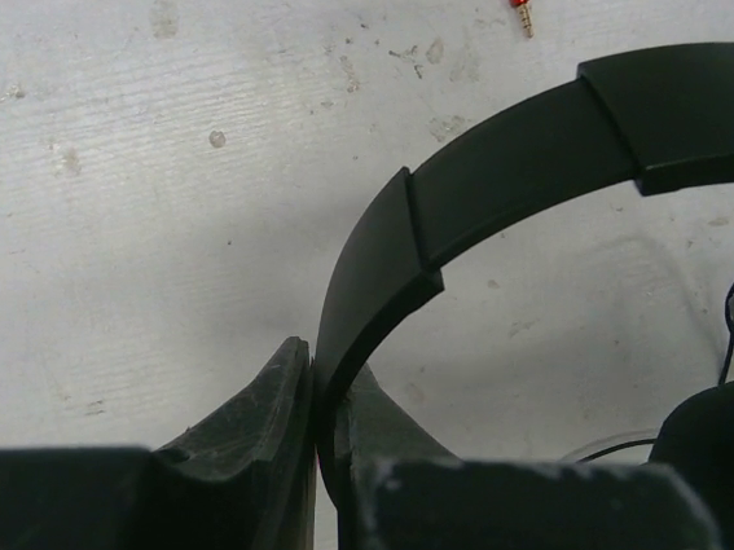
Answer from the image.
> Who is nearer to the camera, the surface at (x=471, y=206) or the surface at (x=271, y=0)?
surface at (x=471, y=206)
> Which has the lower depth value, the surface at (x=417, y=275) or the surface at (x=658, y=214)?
surface at (x=417, y=275)
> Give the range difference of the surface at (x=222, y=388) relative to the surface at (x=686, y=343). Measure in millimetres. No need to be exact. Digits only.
-46
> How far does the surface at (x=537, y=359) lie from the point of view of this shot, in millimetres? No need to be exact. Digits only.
277
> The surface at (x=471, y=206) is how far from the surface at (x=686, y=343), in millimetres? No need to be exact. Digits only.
266
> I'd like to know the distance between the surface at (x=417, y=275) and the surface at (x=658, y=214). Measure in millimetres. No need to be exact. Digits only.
242
